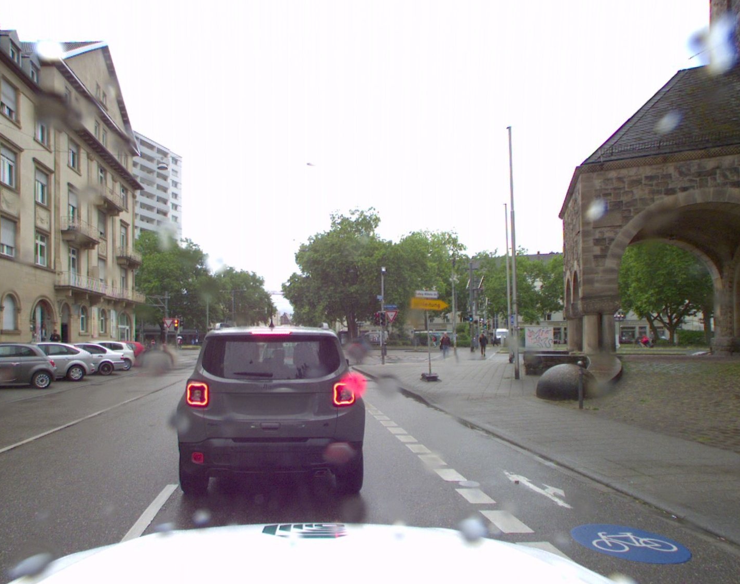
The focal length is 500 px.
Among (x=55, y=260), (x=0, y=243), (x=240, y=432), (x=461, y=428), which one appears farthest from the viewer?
(x=55, y=260)

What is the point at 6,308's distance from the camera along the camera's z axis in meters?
23.1

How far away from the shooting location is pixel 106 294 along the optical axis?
3678 cm

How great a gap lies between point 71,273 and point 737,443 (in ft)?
113

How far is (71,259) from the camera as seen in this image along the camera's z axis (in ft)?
102

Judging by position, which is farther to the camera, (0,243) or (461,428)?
(0,243)

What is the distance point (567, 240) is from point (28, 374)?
21357mm

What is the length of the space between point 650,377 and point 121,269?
130ft

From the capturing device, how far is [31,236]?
25.7 metres

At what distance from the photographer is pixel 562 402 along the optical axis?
11.4 meters

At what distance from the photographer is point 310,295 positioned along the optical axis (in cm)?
7203

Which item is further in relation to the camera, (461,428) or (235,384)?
(461,428)

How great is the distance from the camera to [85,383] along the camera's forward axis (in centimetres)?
1743

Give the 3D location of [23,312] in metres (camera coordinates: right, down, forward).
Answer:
(-18.61, 1.01, 24.31)

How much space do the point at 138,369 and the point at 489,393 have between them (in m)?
19.7

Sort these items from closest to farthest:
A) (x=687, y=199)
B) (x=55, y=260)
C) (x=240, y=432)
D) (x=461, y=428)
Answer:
(x=240, y=432) < (x=461, y=428) < (x=687, y=199) < (x=55, y=260)

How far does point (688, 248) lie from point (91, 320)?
3460 centimetres

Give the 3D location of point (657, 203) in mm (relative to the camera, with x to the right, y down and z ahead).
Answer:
(8529, -2569, 17196)

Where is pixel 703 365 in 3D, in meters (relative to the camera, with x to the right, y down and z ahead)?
(9.11, 2.13, 15.58)

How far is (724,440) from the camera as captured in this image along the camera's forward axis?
7.58 m

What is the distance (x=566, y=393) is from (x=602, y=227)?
788 cm

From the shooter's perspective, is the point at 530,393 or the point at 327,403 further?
the point at 530,393

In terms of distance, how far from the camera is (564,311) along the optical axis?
23.8 meters
